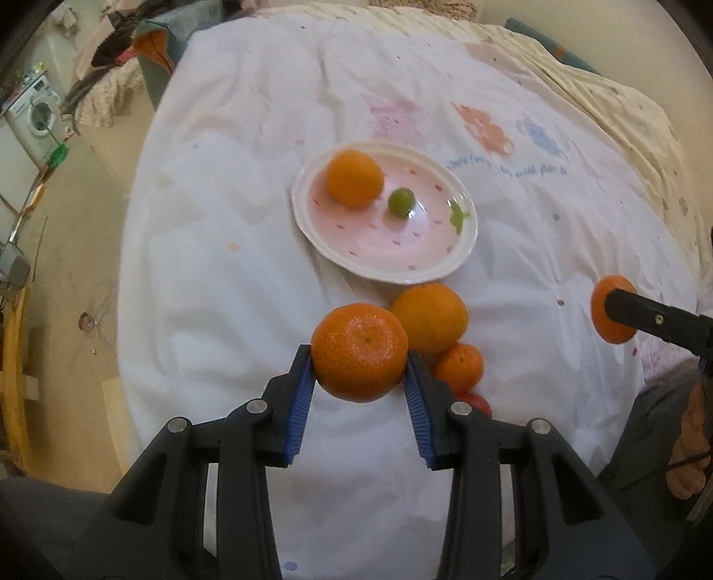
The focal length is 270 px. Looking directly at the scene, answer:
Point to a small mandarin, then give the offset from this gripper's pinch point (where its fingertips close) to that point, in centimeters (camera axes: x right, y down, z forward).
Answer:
(460, 366), offset (8.1, 2.8, 7.0)

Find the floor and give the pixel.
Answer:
(67, 268)

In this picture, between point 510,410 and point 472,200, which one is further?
point 472,200

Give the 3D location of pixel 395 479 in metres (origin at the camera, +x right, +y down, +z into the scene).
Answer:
(0.028, 0.146, 0.169)

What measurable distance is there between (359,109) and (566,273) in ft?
1.24

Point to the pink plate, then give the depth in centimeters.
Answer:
(449, 268), 24.5 centimeters

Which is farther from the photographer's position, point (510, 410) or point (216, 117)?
point (216, 117)

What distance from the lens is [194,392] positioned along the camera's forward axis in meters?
0.17

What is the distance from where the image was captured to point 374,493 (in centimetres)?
16.1

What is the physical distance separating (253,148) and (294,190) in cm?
10.8

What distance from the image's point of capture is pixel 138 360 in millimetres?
190

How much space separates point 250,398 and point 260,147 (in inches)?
11.23

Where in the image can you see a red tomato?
(476, 402)

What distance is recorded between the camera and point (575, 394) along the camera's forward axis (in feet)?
0.64

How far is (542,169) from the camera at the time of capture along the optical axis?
14.06 inches

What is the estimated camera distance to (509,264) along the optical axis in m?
0.27

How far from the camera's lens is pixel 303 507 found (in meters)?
0.15

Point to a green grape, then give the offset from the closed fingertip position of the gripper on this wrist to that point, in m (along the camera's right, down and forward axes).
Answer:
(400, 202), offset (0.045, -0.124, 0.148)

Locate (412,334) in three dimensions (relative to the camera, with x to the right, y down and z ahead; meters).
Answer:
(0.042, 0.037, 0.205)

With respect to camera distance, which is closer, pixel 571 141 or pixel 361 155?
pixel 361 155

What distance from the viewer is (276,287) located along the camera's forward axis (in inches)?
8.71

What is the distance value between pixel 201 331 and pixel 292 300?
0.08 m
